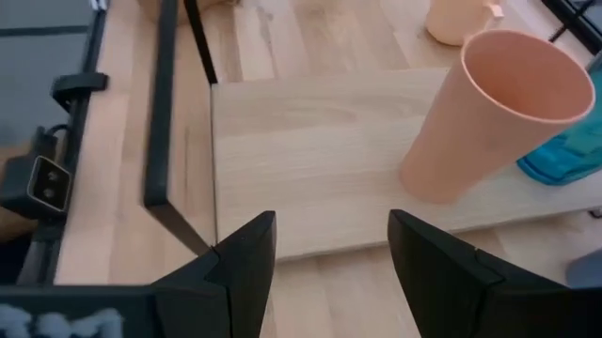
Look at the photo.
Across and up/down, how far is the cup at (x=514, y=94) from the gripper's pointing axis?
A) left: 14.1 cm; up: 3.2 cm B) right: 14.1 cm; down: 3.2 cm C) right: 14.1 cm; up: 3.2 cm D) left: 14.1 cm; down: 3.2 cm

C) right: 14.1 cm; up: 3.2 cm

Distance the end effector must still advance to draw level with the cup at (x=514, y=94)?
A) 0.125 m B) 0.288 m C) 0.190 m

A) 0.125 m

